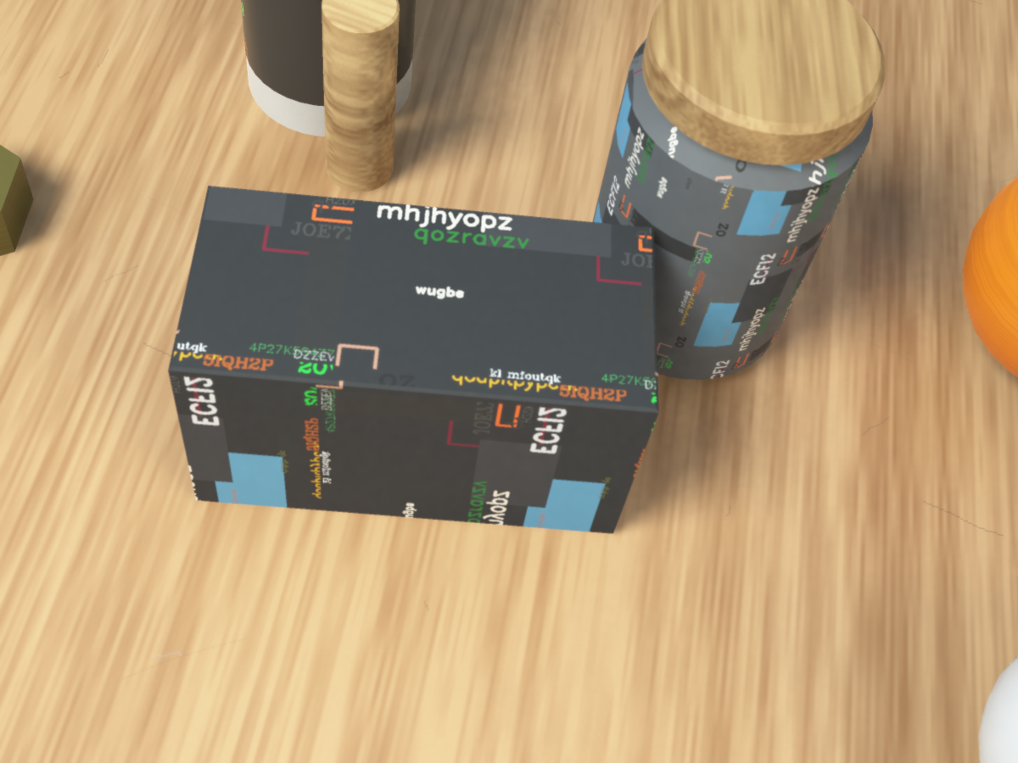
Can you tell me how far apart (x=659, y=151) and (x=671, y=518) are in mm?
113

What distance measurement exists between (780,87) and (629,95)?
0.042 m

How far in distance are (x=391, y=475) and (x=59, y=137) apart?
0.606 feet

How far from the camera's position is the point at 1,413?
0.389m

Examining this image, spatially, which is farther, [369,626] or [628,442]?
[369,626]

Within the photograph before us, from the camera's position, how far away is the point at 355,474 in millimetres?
362

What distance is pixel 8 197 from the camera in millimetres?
409

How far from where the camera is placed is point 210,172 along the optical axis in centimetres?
44.7

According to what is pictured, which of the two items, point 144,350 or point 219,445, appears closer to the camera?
point 219,445

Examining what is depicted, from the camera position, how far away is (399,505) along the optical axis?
37.7cm

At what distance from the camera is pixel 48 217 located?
430mm

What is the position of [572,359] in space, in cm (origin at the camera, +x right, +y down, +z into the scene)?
(1.6, -0.6, 33.4)

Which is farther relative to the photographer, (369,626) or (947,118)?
(947,118)

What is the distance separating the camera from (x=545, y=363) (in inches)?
13.10

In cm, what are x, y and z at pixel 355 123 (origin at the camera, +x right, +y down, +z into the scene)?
(-4.9, -8.3, 42.0)

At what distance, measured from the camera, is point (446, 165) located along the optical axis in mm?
459

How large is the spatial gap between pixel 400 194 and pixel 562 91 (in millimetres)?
79

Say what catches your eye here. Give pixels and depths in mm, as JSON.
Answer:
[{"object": "cylinder", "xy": [360, 91], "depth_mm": 408}]
